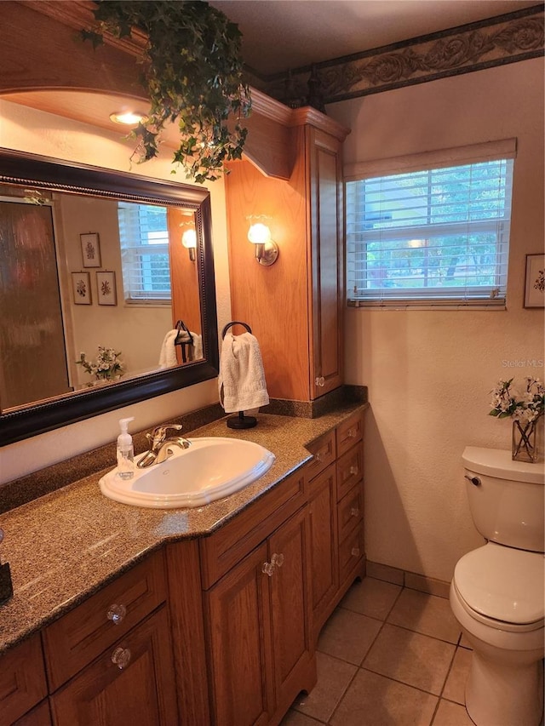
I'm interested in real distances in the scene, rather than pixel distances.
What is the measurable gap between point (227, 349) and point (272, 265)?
1.46 ft

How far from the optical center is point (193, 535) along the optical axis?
4.34 feet

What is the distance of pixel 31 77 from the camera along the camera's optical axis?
3.91ft

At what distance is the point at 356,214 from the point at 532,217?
2.52 ft

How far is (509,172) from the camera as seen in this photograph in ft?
6.97

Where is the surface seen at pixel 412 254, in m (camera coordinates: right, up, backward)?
(0.65, 0.50, -2.38)

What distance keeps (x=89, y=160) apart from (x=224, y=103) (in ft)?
1.60

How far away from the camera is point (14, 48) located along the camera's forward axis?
1.16 meters

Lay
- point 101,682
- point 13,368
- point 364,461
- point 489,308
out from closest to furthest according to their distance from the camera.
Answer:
point 101,682
point 13,368
point 489,308
point 364,461

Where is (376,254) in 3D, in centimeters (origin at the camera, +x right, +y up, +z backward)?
(50, 52, -246)

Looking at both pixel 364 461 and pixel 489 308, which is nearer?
pixel 489 308

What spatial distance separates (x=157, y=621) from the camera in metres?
1.32

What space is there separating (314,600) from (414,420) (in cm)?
93

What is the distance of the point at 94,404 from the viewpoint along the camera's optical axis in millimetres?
1698

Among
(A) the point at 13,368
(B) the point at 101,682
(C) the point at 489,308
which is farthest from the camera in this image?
(C) the point at 489,308

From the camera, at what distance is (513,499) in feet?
6.79

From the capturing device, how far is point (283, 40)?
84.3 inches

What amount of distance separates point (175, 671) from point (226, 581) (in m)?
0.26

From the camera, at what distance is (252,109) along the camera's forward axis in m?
1.89

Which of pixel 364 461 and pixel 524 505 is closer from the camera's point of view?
pixel 524 505

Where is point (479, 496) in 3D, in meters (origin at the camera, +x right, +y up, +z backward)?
(0.87, -0.56, -2.17)

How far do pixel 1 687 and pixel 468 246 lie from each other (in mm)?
2188

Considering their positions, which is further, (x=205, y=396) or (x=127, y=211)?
(x=205, y=396)
